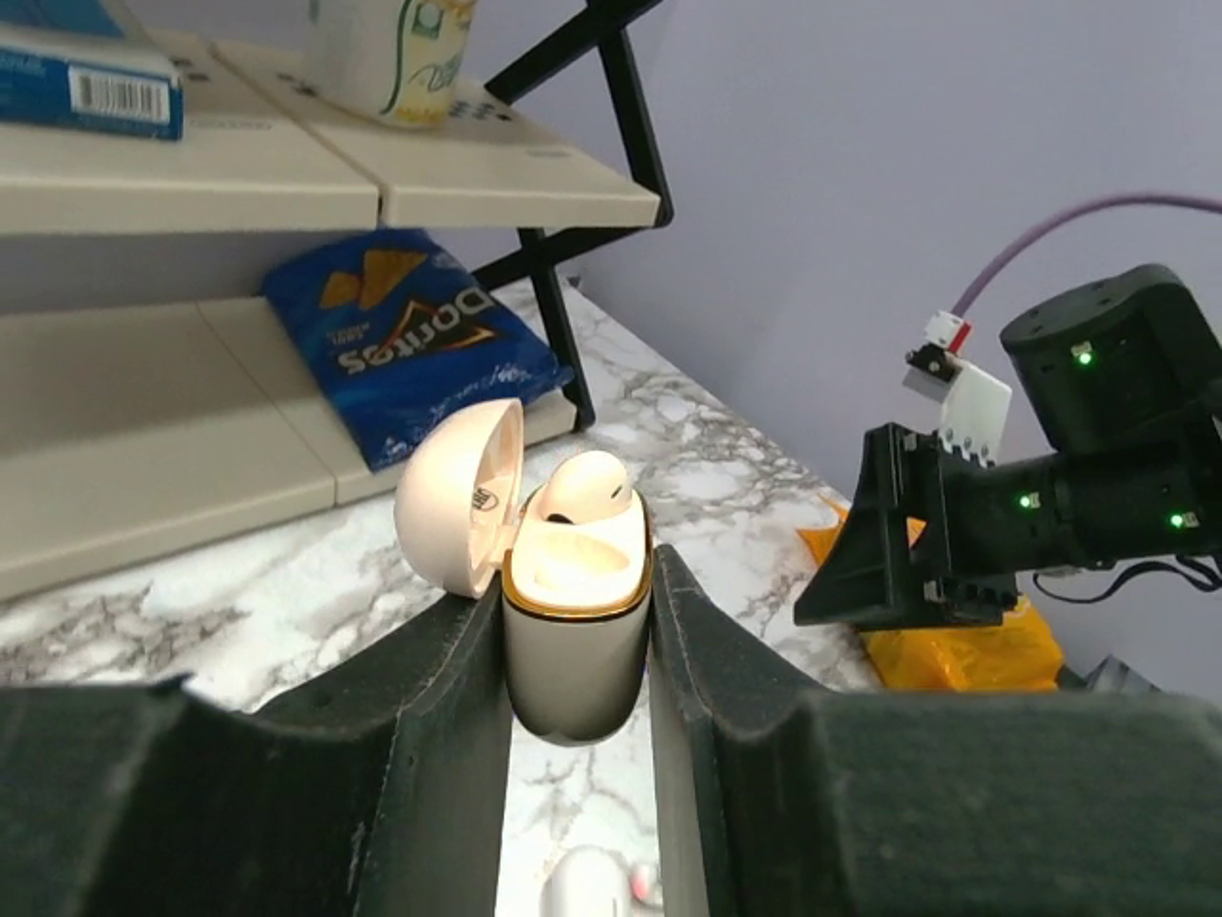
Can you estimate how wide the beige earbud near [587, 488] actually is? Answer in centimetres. 1.6 cm.
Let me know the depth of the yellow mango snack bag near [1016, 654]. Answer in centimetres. 56.0 cm.
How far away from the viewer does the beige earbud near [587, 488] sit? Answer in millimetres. 128 mm.
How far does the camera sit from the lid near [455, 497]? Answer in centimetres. 10.4 cm.
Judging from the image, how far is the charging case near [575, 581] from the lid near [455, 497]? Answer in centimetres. 2.2 cm.
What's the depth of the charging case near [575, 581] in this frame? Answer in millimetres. 110 mm.
